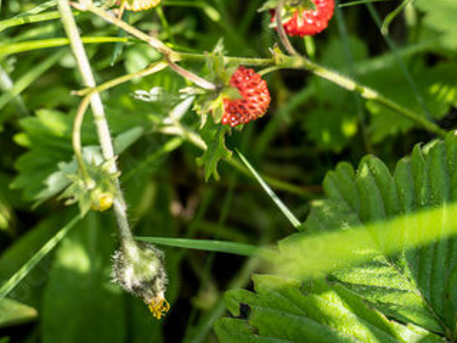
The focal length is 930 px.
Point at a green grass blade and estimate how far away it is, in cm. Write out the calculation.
Position in the image: (214, 246)
Edge pixels: (136, 237), (277, 254)
Size in pixels = √((277 - 136)² + (254 - 237)²) = 142 px
Physical size ≈ 2.6 cm
Depth = focal length × physical size / size in pixels = 930 × 2.6 / 142 = 17.0 cm
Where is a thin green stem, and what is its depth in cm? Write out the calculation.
Position in the image: (86, 105)
Edge pixels: (73, 152), (159, 62)
Size in pixels = √((159 - 73)² + (152 - 62)²) = 124 px
Physical size ≈ 2.0 cm
Depth = focal length × physical size / size in pixels = 930 × 2.0 / 124 = 15.0 cm
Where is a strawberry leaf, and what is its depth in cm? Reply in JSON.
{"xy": [393, 259], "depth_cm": 16.8}
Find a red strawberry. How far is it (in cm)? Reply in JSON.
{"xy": [302, 5], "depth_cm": 16.9}
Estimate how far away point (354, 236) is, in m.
0.168
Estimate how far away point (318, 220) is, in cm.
17.3
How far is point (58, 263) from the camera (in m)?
0.215
